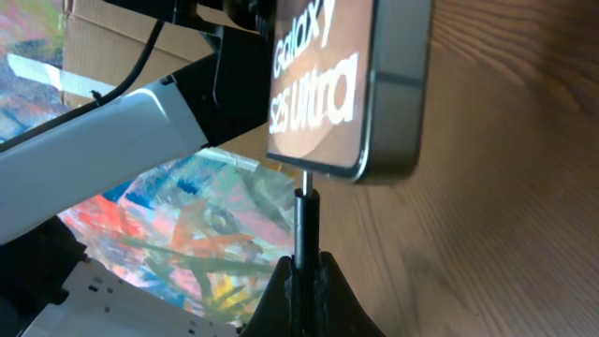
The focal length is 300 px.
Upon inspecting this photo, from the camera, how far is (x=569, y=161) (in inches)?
9.25

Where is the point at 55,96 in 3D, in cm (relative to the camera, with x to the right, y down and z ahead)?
(-59.3, -17.2, 74.0)

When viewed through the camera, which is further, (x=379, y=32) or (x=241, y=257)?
(x=241, y=257)

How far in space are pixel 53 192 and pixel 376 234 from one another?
1.221 feet

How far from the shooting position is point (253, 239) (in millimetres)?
1046

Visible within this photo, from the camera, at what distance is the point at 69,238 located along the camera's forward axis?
286 millimetres

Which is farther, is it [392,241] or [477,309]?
[392,241]

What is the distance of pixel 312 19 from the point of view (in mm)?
66

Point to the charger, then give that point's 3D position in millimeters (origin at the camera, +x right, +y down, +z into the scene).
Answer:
(304,220), at (2, 16, 91)

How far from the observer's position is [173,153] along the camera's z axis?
0.678 feet

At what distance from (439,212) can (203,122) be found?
0.274 metres

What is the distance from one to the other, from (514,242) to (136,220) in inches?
39.39

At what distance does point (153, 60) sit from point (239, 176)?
37.6cm

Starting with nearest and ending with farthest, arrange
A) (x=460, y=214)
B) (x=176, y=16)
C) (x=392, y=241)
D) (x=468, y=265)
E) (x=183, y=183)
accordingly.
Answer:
(x=176, y=16)
(x=468, y=265)
(x=460, y=214)
(x=392, y=241)
(x=183, y=183)

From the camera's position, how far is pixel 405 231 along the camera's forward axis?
15.04 inches

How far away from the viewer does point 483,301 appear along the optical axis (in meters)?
0.264

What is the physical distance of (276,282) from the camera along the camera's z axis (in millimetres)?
77

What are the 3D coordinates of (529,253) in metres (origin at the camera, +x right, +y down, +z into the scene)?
(0.187, 0.069, 0.241)
